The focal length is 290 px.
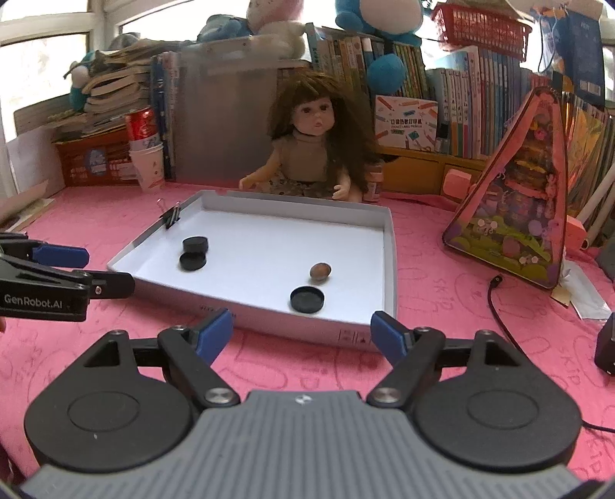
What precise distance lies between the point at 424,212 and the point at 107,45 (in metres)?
1.093

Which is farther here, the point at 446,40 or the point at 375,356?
the point at 446,40

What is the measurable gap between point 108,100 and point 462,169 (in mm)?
783

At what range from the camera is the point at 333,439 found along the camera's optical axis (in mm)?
44

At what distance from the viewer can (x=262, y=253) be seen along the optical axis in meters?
0.354

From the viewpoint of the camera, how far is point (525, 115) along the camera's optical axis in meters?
0.229

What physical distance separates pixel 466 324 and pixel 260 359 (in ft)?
0.673

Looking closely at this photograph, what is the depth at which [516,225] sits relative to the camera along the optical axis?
0.976 feet

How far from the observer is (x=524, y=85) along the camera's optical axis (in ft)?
1.254

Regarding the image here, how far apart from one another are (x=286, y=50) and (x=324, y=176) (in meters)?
0.278

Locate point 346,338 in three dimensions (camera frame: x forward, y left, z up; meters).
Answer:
(0.225, -0.035, -0.076)

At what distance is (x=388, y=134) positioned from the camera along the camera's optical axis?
48.5 cm

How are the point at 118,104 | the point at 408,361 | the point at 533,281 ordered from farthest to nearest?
the point at 118,104 → the point at 533,281 → the point at 408,361

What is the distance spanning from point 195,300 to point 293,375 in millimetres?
110

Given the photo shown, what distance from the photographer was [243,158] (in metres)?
0.551

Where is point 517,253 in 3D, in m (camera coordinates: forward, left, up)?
(0.303, -0.282, -0.010)

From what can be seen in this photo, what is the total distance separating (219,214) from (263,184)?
0.312ft

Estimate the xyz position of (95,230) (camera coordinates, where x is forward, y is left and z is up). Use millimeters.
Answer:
(404, 365, 25)

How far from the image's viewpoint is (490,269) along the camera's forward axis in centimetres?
32.8

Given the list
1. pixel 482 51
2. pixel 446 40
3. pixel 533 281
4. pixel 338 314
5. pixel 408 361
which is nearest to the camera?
pixel 408 361

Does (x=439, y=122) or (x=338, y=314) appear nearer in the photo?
(x=338, y=314)

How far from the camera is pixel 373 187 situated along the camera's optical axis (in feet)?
1.573

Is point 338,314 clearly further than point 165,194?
No
